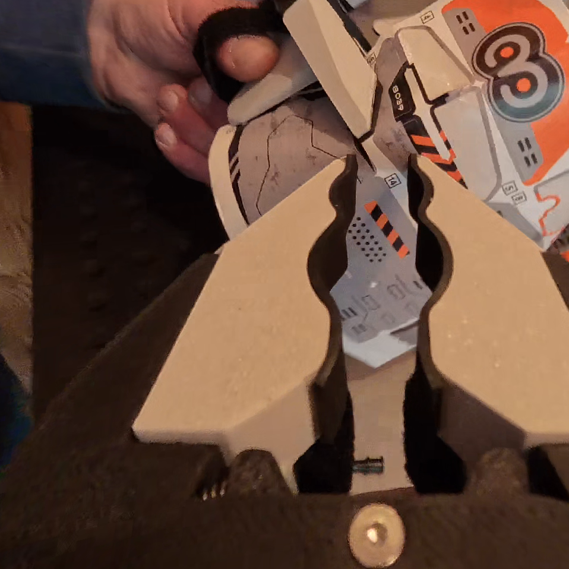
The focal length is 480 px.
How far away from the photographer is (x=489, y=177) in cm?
13.3

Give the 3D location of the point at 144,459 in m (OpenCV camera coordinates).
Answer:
(-0.016, 0.021, 0.069)

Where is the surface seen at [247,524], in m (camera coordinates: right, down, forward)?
(-0.003, 0.024, 0.057)

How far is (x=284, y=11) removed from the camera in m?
0.167

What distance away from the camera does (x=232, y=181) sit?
172 millimetres

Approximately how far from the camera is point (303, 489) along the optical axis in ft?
0.726

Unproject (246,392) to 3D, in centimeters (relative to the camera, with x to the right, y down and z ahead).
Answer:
(-0.4, 1.4, 7.4)

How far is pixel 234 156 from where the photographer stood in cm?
17.4

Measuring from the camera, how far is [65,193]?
12.25 inches

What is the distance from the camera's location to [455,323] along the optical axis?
77mm

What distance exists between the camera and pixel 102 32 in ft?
0.864

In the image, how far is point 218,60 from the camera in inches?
7.54
